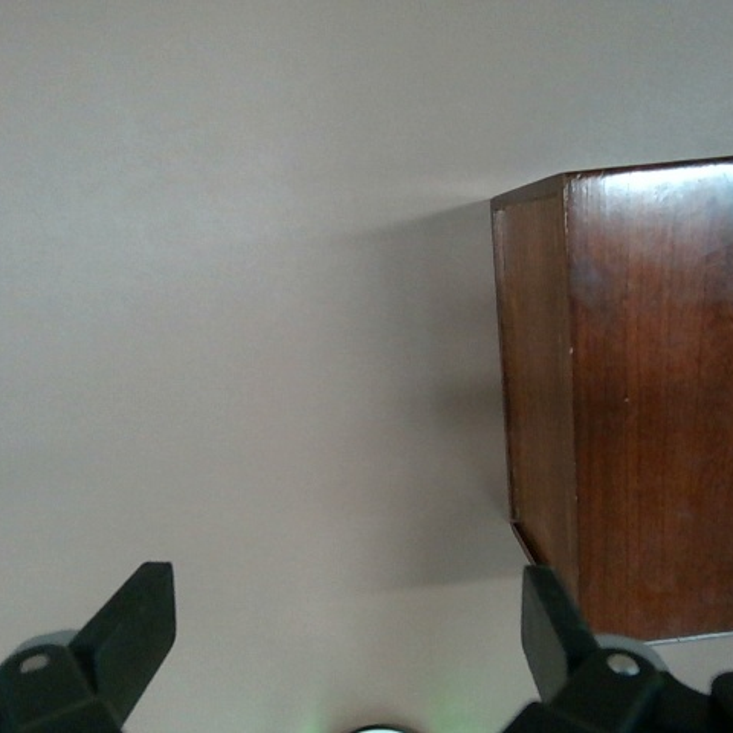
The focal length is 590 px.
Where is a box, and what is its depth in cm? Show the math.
Pixel: (701, 397)
Opposite edges: (678, 163), (708, 633)
Apparent size = √((708 − 678)² + (633 − 163)²) = 471 px
Real size ≈ 33.9 cm
Distance from the camera = focal length × real size ÷ apparent size = 590 × 33.9 ÷ 471 = 42.5 cm
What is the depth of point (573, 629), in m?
0.12
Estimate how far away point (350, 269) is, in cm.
58.3
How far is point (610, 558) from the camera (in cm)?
42.4
